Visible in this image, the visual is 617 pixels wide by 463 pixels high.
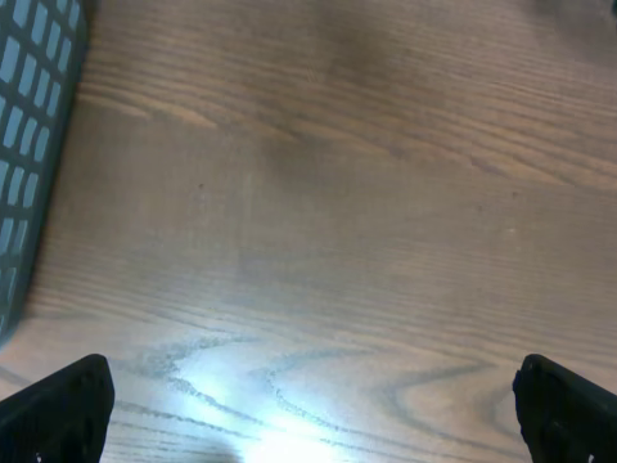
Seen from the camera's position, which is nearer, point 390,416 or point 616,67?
point 390,416

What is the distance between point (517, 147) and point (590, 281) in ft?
0.489

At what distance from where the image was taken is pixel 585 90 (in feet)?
1.367

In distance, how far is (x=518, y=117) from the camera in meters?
0.409

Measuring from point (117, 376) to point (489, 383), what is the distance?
0.338 m

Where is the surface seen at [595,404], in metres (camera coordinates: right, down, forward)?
(0.048, 0.029, 0.069)

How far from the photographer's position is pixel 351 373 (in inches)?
14.95

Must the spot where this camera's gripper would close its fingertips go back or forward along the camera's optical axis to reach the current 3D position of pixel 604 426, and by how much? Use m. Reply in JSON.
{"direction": "back", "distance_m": 0.029}

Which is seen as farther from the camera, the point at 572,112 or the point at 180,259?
the point at 572,112

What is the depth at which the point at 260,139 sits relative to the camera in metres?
0.387

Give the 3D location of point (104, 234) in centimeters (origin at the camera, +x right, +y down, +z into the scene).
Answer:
(-18.1, 0.3, 37.1)

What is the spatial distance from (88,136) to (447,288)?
0.358 m

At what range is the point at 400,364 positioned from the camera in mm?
383

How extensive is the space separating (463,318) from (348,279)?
11.5cm

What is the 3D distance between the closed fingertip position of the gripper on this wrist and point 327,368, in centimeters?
29.8

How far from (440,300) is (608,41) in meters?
0.321

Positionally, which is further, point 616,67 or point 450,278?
point 616,67

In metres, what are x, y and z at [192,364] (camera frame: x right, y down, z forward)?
(-0.103, 0.118, 0.370)

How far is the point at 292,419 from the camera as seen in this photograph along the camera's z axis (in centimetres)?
37.3

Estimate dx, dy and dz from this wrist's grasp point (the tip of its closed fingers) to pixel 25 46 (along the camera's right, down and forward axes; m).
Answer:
(-0.182, -0.152, 0.172)

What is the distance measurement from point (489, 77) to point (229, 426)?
41.1cm

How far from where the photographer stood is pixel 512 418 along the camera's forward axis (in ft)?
1.273

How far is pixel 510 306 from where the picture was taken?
0.395 m

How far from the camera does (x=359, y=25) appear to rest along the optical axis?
1.323 feet

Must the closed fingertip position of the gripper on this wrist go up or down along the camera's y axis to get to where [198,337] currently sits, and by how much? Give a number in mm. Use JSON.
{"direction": "down", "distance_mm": 61}
